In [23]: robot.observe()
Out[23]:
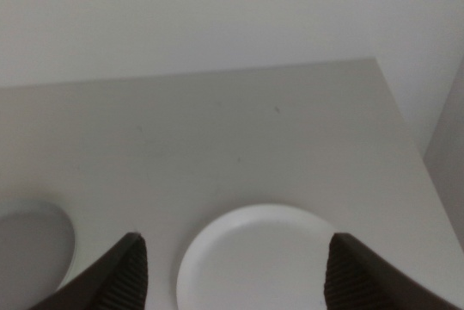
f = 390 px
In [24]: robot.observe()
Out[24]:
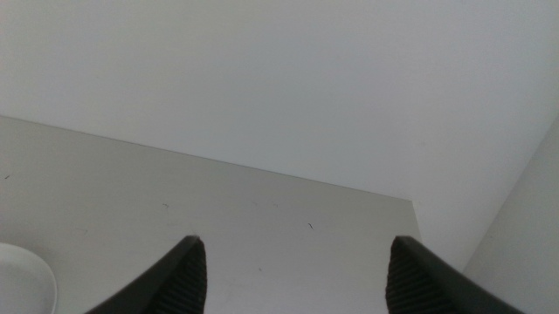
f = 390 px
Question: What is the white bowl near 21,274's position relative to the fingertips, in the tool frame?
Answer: 280 millimetres to the left; 189 millimetres down; 247 millimetres forward.

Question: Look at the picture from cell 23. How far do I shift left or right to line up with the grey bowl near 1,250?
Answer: 254 millimetres to the left.

